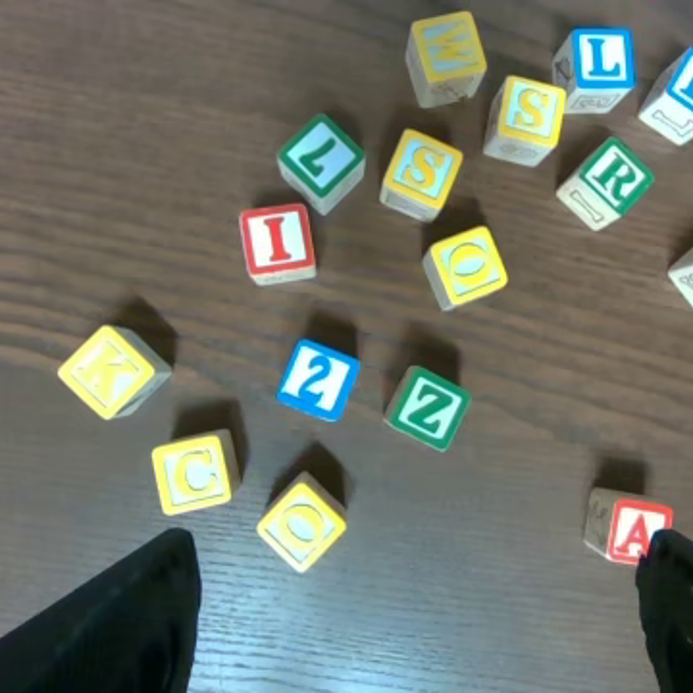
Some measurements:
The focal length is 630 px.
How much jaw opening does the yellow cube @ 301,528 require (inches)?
1.2
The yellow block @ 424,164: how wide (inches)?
1.2
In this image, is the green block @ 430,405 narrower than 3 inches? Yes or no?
yes
